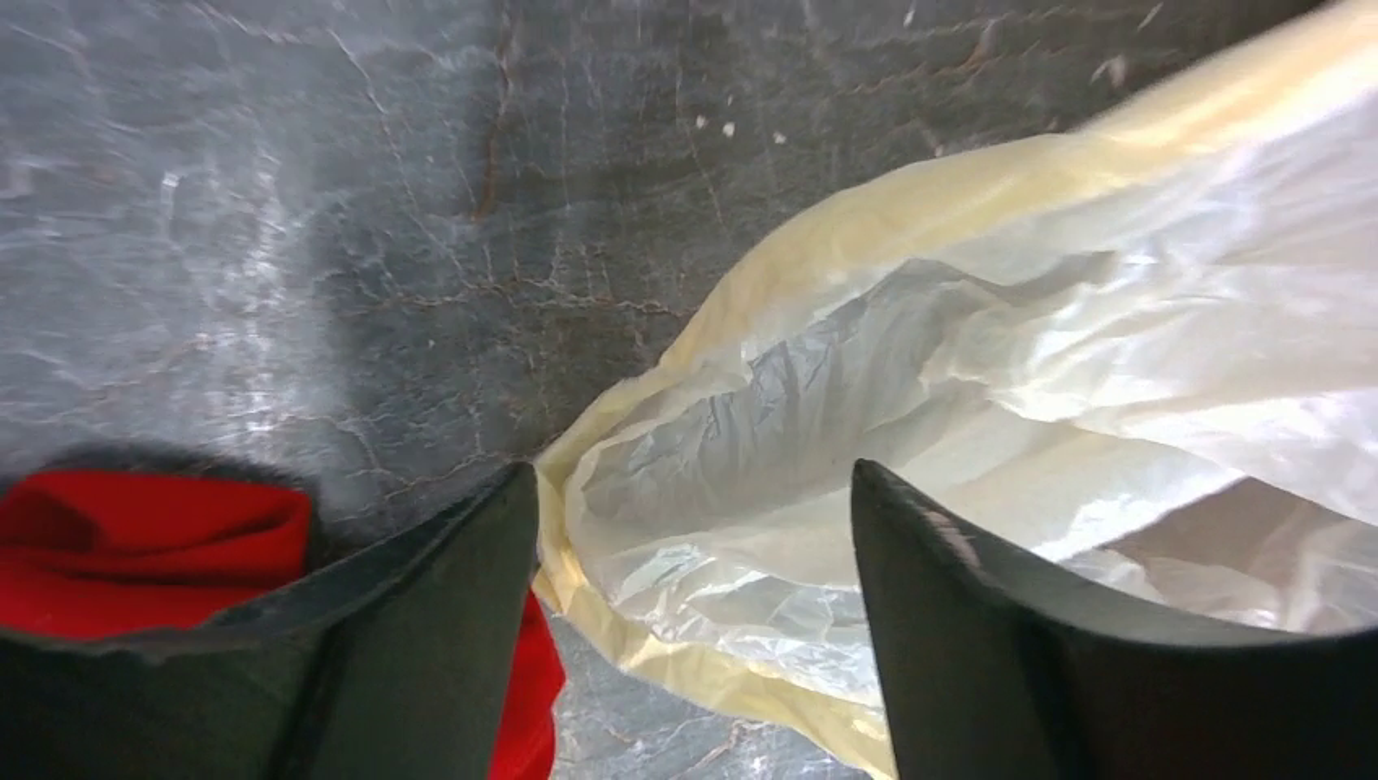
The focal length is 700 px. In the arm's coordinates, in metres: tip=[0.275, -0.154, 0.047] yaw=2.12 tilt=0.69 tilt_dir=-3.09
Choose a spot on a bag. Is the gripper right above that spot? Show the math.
Bag: pixel (1060, 320)
Where the gripper would land: (688, 476)
Gap right in the image ≈ 0.061 m
Gap up in the image ≈ 0.036 m
Image right, in the arm's axes = (cos(yaw), sin(yaw)) = (cos(2.12), sin(2.12)) = (-0.522, 0.853)
Image up, in the arm's axes = (-sin(yaw), cos(yaw)) = (-0.853, -0.522)
Move = gap right * image right + gap up * image up = 0.061 * (-0.522, 0.853) + 0.036 * (-0.853, -0.522) = (-0.063, 0.033) m
Target = tip + move = (0.275, -0.154) + (-0.063, 0.033) = (0.212, -0.121) m
Distance to move = sqrt((-0.063)^2 + 0.033^2) = 0.071 m
Lined up (within 0.02 m)? 0.071 >= 0.02, so no
